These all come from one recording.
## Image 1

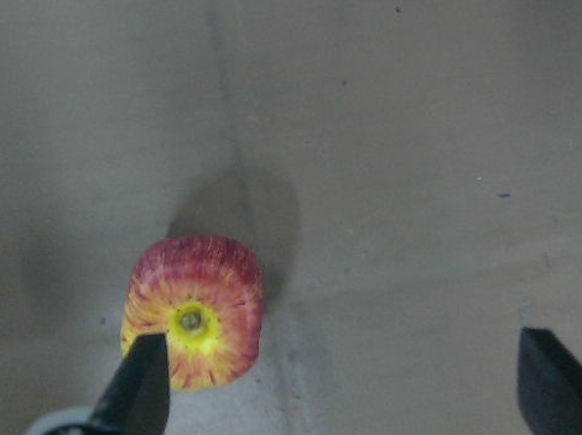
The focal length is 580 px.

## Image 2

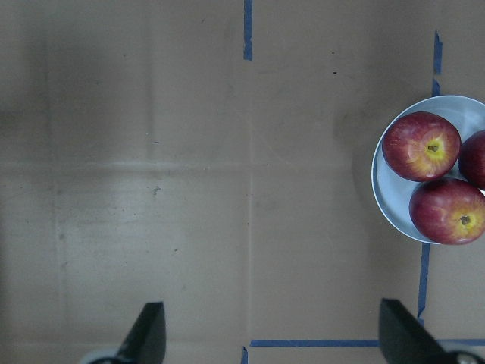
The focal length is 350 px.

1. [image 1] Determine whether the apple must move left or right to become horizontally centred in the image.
Right
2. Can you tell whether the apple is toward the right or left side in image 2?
Right
